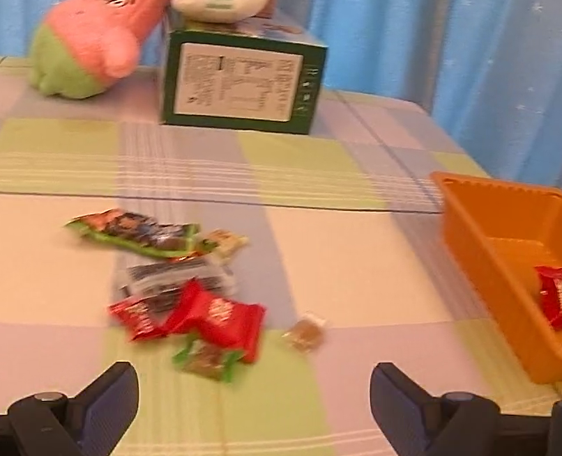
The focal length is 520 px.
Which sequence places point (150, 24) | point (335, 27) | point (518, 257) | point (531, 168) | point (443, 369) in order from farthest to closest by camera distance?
1. point (531, 168)
2. point (335, 27)
3. point (150, 24)
4. point (518, 257)
5. point (443, 369)

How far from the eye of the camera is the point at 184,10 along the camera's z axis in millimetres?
590

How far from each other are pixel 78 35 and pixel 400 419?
2.106ft

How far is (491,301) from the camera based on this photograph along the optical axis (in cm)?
45.3

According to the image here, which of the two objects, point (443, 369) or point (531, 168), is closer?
point (443, 369)

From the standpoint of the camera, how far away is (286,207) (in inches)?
21.14

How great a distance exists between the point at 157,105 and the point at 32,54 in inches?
7.78

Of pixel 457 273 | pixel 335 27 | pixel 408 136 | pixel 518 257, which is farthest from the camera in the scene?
pixel 335 27

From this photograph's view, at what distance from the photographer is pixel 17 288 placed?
0.361 meters

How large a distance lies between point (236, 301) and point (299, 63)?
1.174 ft

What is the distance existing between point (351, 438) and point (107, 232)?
0.826 feet

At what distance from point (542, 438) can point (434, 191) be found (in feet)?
1.918

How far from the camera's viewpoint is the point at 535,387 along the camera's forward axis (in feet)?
1.275

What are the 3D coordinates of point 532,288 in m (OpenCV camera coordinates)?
(0.270, 0.063, 0.510)

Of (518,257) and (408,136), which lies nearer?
(518,257)

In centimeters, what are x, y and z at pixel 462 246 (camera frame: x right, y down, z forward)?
(18.1, 1.7, 49.7)

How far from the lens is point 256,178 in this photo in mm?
571

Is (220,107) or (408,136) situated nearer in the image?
(220,107)

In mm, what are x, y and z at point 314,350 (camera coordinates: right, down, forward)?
(25, 91, 380)

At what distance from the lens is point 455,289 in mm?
481

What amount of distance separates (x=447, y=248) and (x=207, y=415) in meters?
0.334

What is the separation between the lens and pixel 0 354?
30.8 cm

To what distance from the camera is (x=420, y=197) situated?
0.621 meters
